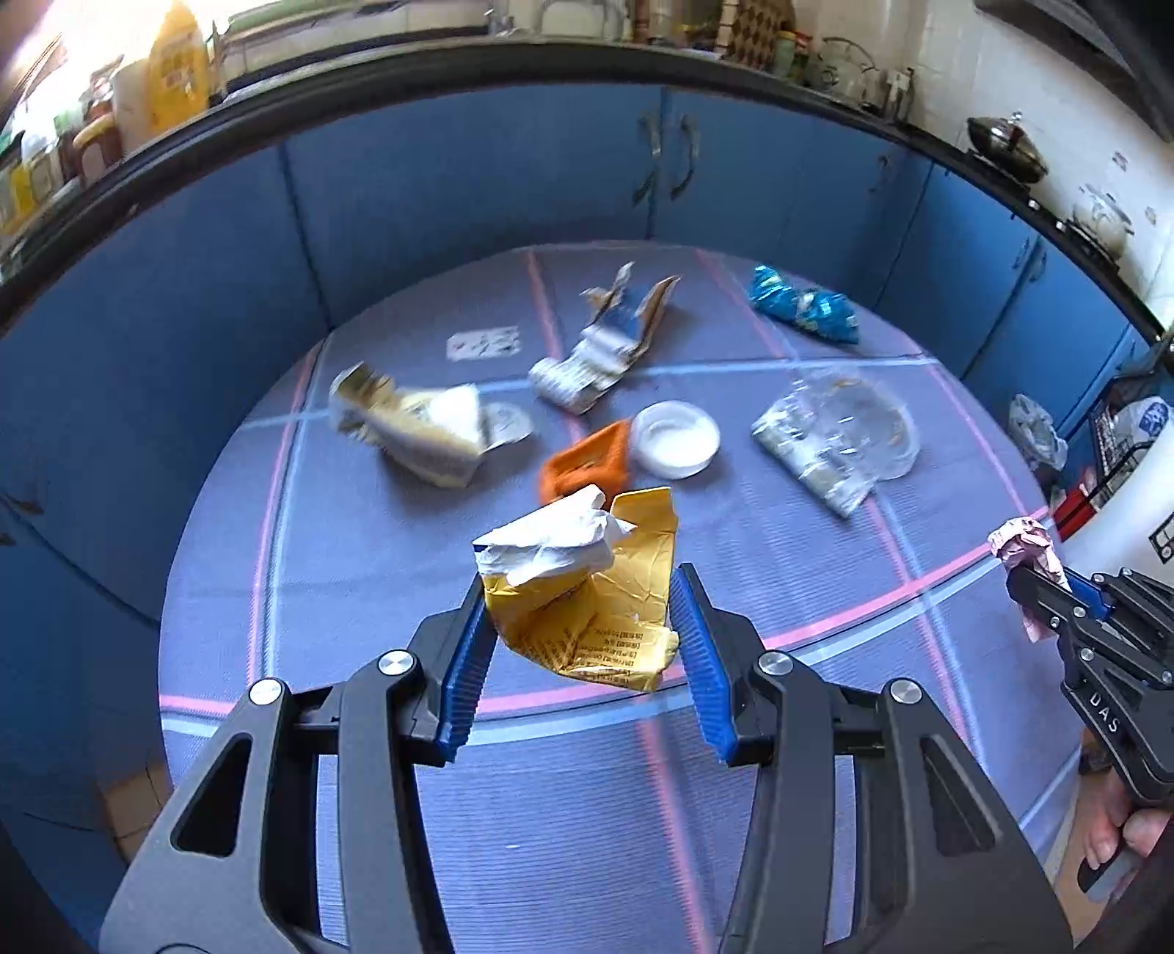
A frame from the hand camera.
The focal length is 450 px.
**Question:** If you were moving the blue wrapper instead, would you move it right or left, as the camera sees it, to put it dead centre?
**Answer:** left

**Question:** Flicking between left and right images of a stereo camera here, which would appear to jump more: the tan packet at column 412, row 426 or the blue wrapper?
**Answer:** the tan packet

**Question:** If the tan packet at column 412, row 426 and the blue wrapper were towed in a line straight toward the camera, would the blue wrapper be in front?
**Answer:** no

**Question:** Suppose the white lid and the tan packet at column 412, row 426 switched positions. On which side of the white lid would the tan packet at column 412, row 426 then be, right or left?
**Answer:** right

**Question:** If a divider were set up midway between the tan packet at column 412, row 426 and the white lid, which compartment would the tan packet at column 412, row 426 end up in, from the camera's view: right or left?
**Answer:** left

